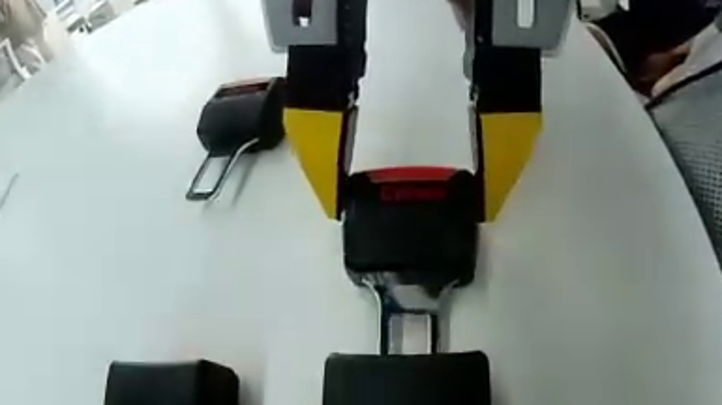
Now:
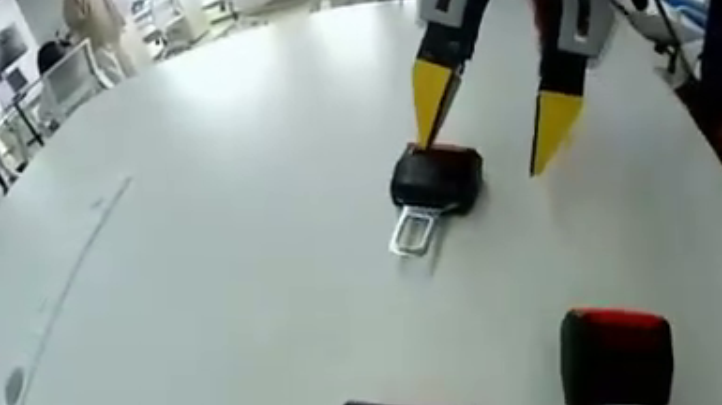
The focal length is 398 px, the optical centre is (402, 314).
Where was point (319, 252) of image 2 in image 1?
[135, 217]
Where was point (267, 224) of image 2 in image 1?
[102, 198]
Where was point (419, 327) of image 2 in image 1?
[204, 278]
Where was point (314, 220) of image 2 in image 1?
[137, 187]
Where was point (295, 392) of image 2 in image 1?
[104, 358]
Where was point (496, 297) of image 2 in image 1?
[283, 235]
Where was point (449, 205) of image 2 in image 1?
[249, 147]
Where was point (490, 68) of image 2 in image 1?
hidden
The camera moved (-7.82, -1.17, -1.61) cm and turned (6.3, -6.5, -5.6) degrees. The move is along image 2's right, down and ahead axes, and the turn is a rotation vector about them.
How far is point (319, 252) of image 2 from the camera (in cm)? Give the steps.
In image 1: (135, 217)
Lens distortion: too large to triangulate
Depth by eye ~ 22.5 cm
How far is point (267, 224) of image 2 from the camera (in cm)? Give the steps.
In image 1: (102, 198)
Lens distortion: too large to triangulate
Depth by eye ~ 24.4 cm
